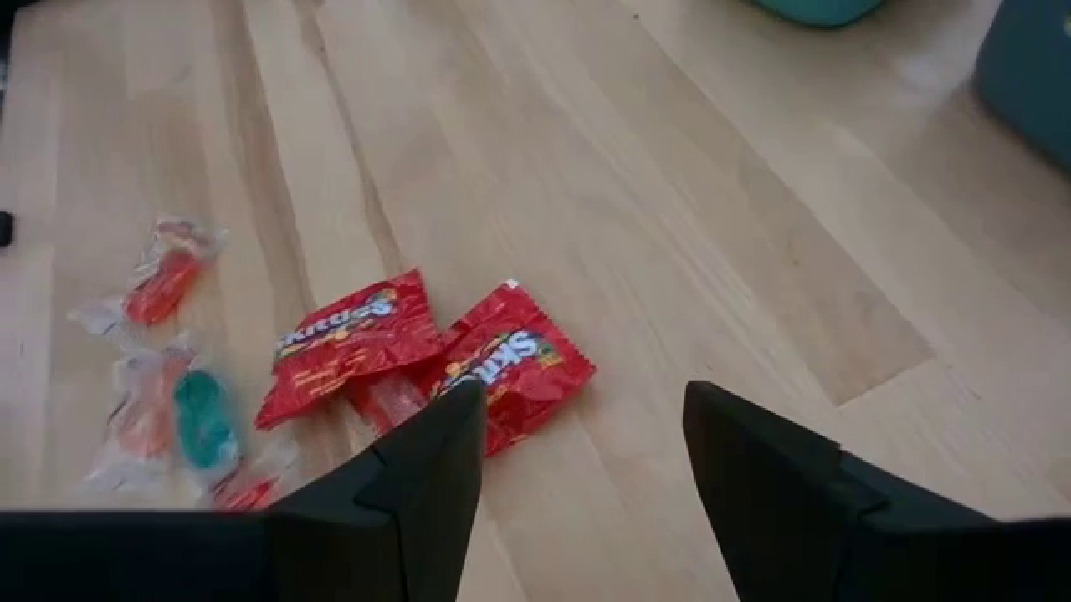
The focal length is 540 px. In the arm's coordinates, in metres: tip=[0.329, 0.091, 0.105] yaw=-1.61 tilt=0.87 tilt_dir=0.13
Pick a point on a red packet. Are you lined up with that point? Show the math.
Red packet: at (362, 336)
Spot straight below the gripper: (625, 492)
Offset right in the picture ≈ -0.108 m
Offset up in the picture ≈ 0.065 m
Picture right, in the arm's axes = (cos(yaw), sin(yaw)) = (cos(-1.61), sin(-1.61)) = (-0.039, -0.999)
Picture up, in the arm's axes = (-sin(yaw), cos(yaw)) = (0.999, -0.039)
Move = offset right × picture right + offset up × picture up = -0.108 × (-0.039, -0.999) + 0.065 × (0.999, -0.039) = (0.069, 0.105) m
Goal = tip + move = (0.329, 0.091) + (0.069, 0.105) = (0.398, 0.196) m
Length of the move = √(0.069² + 0.105²) = 0.126 m
Lined up (within 0.02 m)? 0.126 ≥ 0.02, so no
